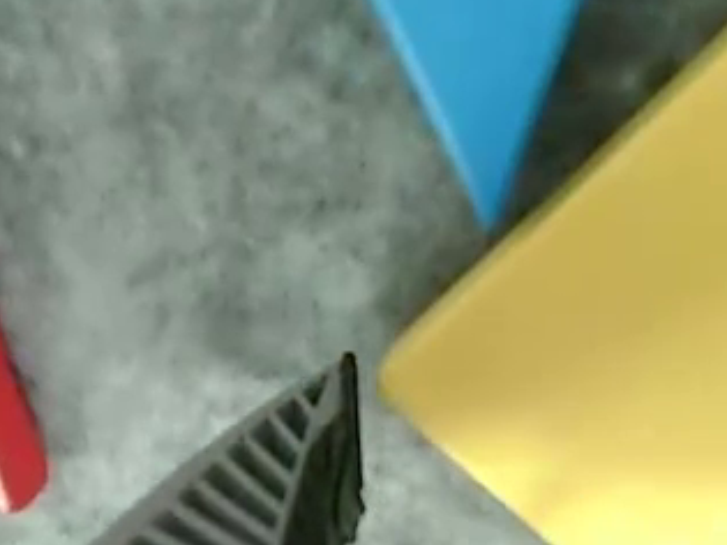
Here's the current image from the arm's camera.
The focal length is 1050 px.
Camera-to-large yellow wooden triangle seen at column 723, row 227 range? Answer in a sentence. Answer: In this image, the depth of the large yellow wooden triangle seen at column 723, row 227 is roughly 9.3 centimeters.
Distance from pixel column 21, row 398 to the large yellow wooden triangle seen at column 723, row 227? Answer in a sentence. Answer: Measured in 3D, the distance from the large yellow wooden triangle seen at column 723, row 227 to pixel column 21, row 398 is 8.2 centimeters.
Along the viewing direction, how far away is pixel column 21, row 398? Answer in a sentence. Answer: From the lens, pixel column 21, row 398 is about 12.7 centimeters away.
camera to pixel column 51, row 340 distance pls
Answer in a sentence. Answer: Pixel column 51, row 340 appears at a camera distance of 12.3 centimeters.
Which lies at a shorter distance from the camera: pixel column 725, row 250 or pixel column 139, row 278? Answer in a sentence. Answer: In the comparison between pixel column 725, row 250 and pixel column 139, row 278, the closer to the camera is pixel column 725, row 250.
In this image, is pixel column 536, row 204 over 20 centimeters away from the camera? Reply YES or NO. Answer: NO
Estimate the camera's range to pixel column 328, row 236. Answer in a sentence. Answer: In this image, the depth of pixel column 328, row 236 is roughly 10.9 centimeters.
